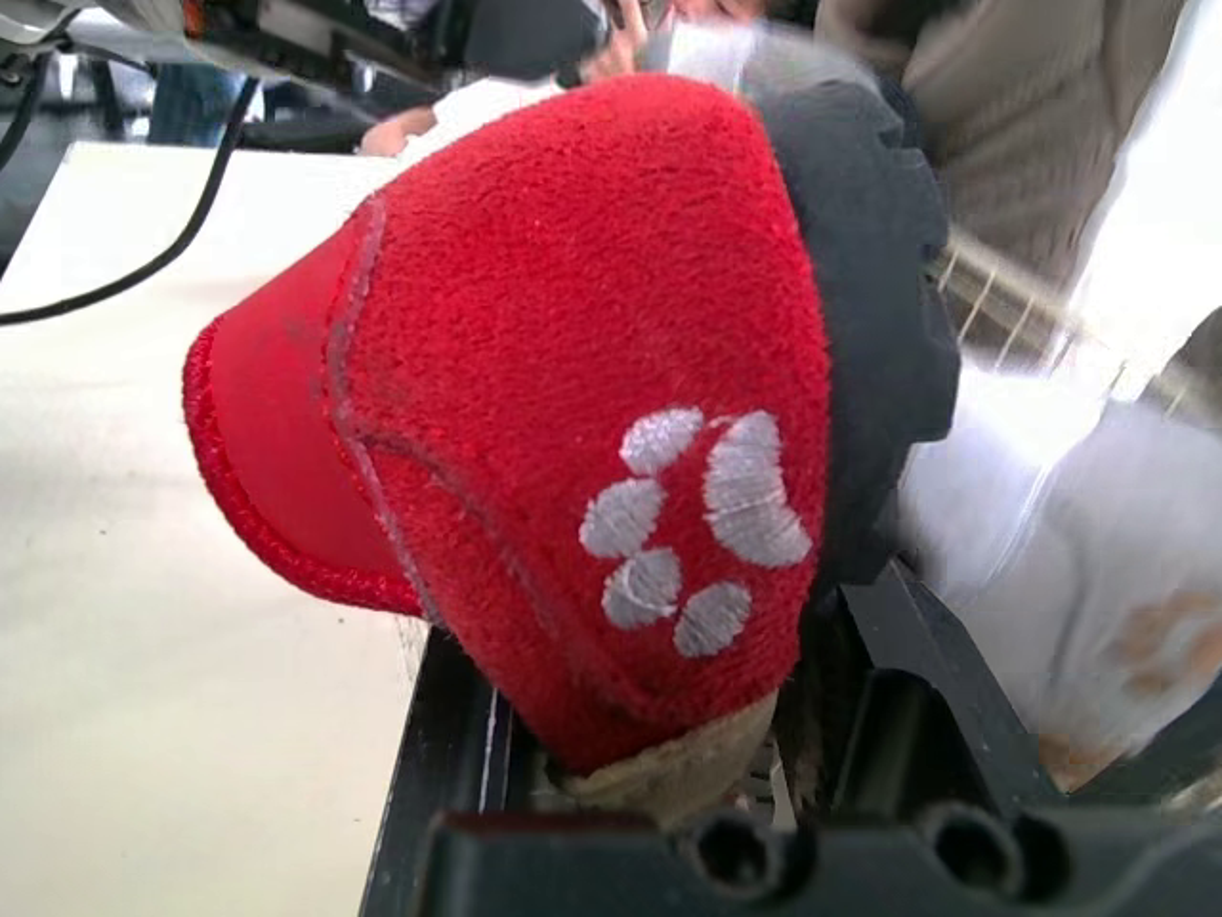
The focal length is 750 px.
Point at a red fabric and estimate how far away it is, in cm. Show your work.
Pixel: (413, 411)
Edge pixels: (424, 163), (670, 738)
Apparent span = √((670 - 424)² + (738 - 163)²) = 625 px
Actual span ≈ 4.9 cm
Distance from the camera = focal length · actual span / apparent span = 750 · 4.9 / 625 = 5.9 cm
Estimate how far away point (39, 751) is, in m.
0.235
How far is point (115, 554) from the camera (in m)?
0.300
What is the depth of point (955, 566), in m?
0.077
